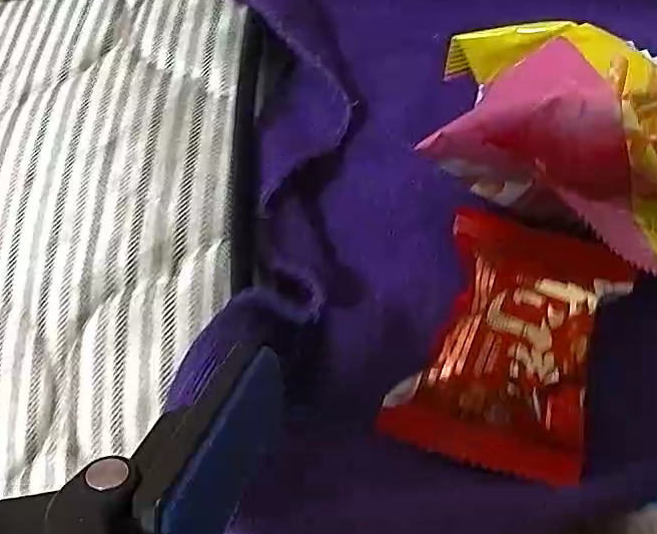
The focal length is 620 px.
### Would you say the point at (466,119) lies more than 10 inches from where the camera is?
no

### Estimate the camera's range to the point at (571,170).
6.1 inches

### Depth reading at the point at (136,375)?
7.2 inches

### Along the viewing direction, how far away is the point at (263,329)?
6.0 inches

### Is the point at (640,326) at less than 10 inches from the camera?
yes

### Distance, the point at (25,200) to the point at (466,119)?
6.3 inches

